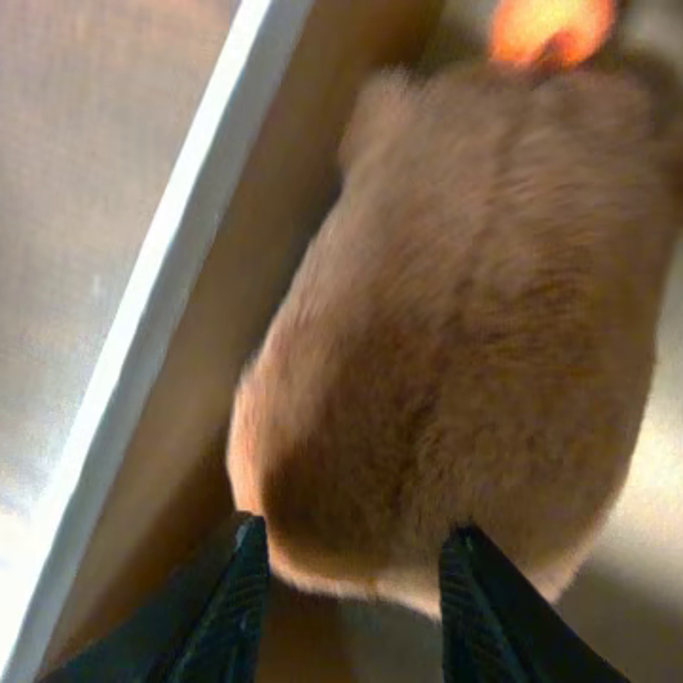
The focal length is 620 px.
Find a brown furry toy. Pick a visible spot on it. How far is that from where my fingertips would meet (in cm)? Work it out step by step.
Where the fingertips would meet: pixel (344, 565), depth ≈ 9.5 cm
Brown furry toy: pixel (475, 325), depth ≈ 10.5 cm
Forward = object depth - fingertip depth = 10.5 - 9.5 = 1.0 cm
Right of the fingertips ≈ 2.2 cm
Down from the fingertips ≈ -3.7 cm
Straight-line distance = sqrt(forward^2 + right^2 + down^2) = sqrt(1.0^2 + 2.2^2 + (-3.7)^2) = 4.4 cm
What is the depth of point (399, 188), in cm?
11.0
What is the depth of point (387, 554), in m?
0.105
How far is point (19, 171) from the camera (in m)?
0.187
